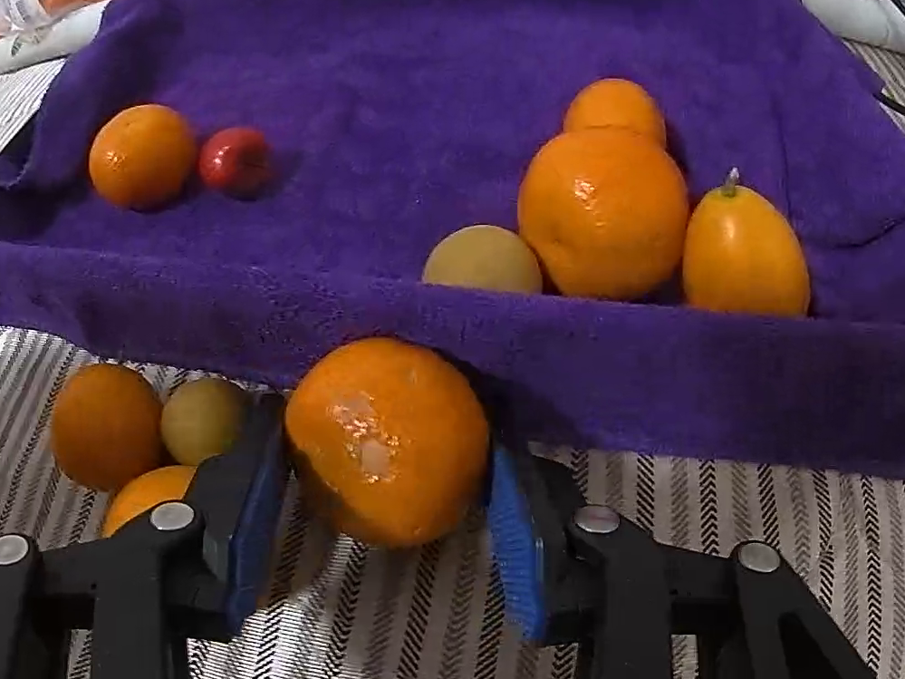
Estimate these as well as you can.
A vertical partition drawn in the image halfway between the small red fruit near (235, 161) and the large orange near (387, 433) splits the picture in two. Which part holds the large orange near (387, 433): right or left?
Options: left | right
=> right
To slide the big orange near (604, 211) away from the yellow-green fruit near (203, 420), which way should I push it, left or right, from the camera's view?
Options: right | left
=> right
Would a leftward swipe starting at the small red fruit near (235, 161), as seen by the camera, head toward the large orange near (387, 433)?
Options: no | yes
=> no
